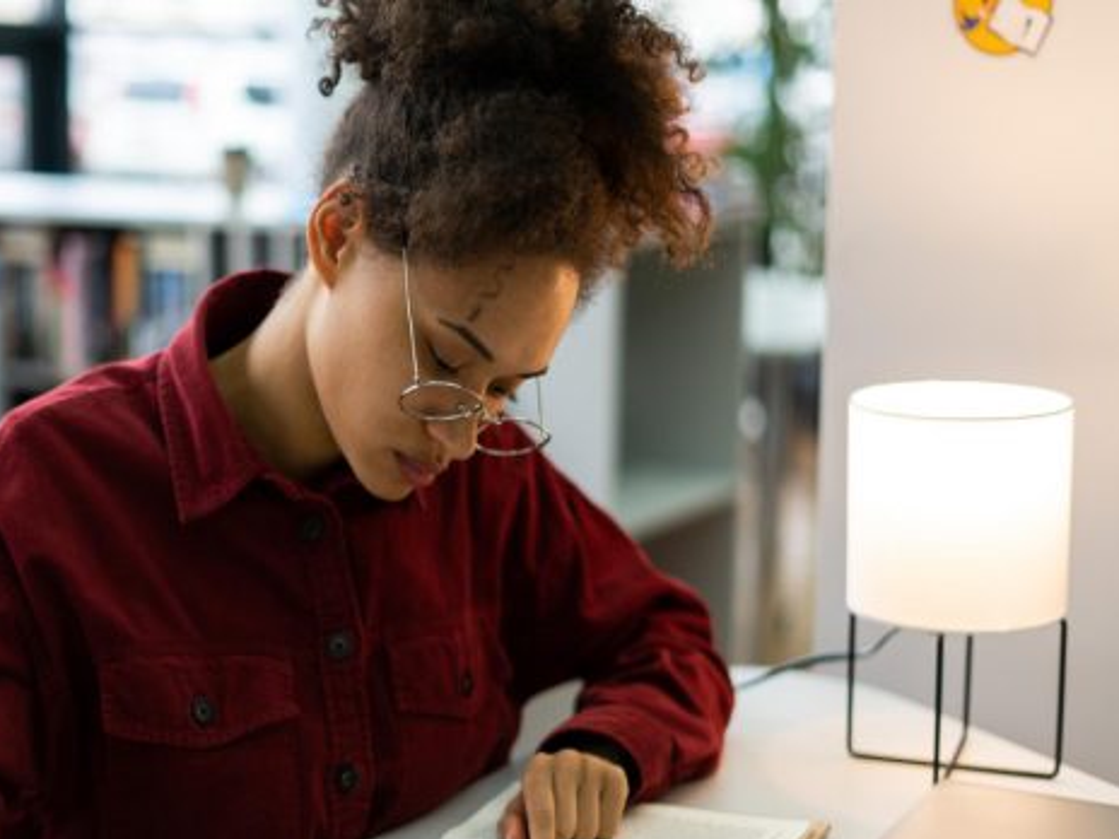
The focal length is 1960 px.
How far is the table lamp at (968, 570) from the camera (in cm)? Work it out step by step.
Edges: (960, 380), (960, 772)
True size ≈ 31.1 cm
Size in the image = 772 - 380 = 392 px
Depth = focal length · true size / size in the image = 1960 · 31.1 / 392 = 155.5 cm
